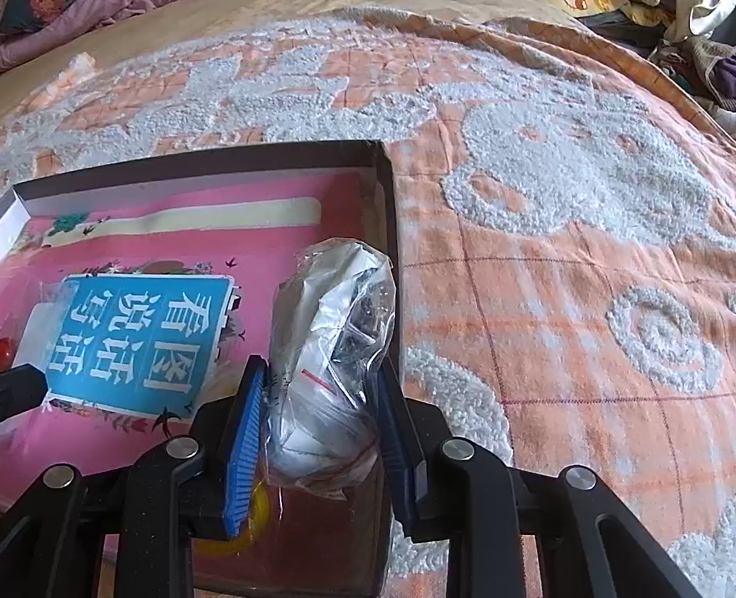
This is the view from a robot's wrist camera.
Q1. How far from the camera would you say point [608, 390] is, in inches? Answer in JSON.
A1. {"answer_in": 6.3}

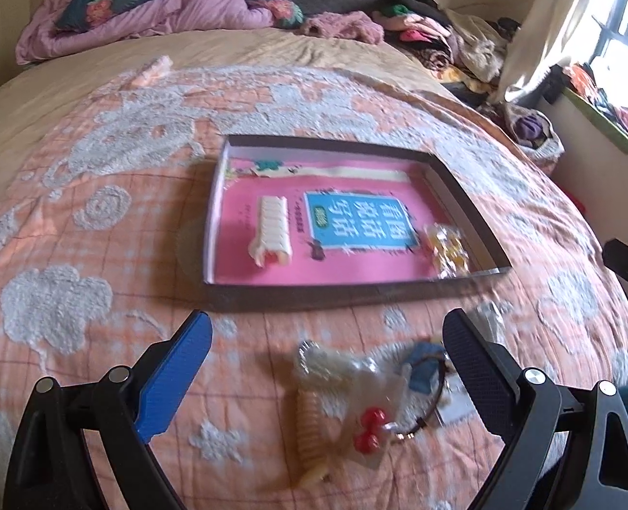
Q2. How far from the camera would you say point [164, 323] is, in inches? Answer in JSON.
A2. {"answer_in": 8.5}

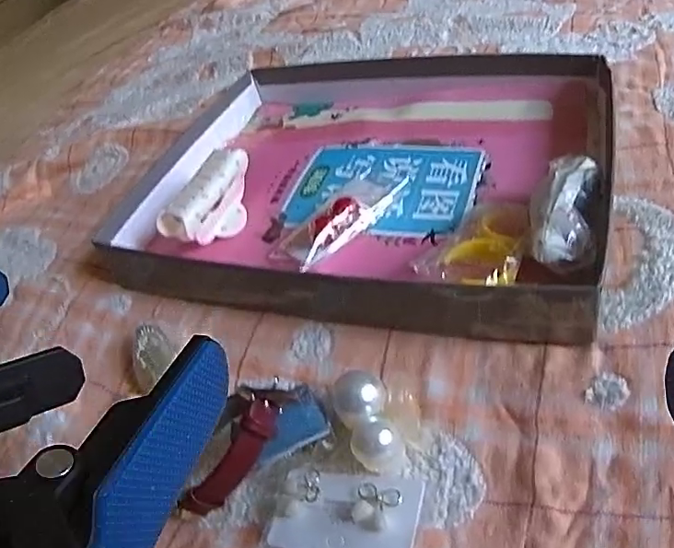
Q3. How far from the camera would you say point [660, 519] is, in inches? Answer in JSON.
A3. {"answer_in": 7.0}

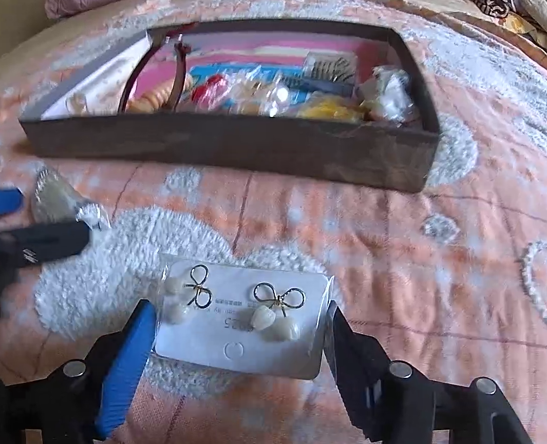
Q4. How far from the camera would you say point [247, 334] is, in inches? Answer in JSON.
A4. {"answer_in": 4.3}

